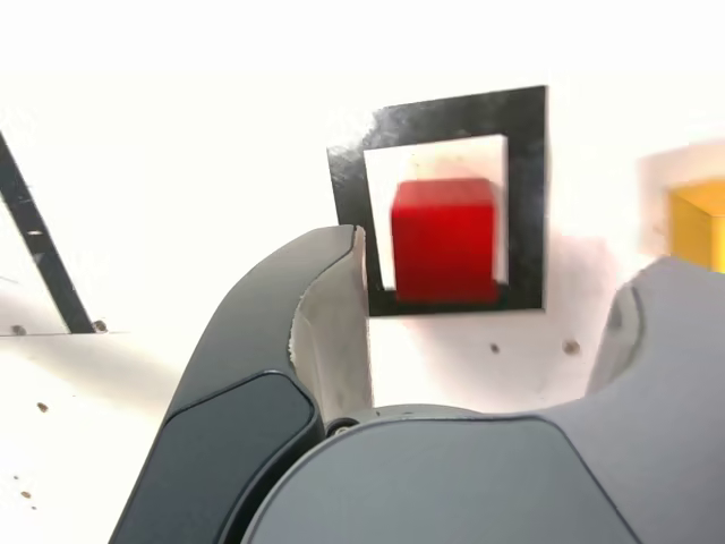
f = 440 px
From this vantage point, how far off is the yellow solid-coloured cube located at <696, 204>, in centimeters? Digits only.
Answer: 16.9
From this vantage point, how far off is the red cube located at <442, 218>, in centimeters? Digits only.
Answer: 17.0
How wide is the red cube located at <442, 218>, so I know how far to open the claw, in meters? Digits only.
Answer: 0.039
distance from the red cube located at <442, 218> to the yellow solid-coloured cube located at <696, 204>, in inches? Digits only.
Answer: 3.9
